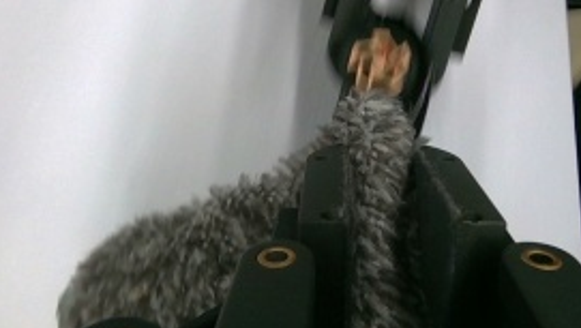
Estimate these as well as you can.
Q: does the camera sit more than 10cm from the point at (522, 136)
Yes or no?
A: yes
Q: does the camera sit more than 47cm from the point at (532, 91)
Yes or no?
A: no
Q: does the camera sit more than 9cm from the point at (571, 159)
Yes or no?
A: yes
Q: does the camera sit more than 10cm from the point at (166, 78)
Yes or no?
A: yes
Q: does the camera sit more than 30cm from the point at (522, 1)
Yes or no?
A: no
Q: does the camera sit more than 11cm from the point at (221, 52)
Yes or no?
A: yes
